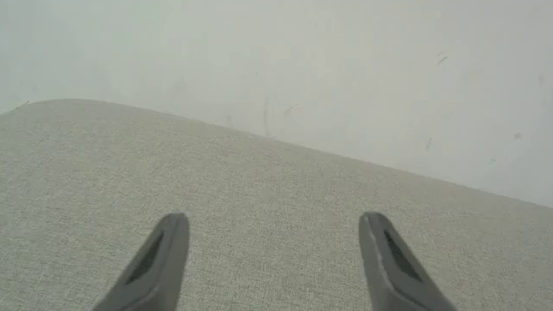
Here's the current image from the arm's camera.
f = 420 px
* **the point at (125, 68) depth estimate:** 0.711 metres
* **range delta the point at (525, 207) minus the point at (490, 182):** -0.198 metres
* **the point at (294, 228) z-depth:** 0.337 metres
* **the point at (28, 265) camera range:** 0.265 metres
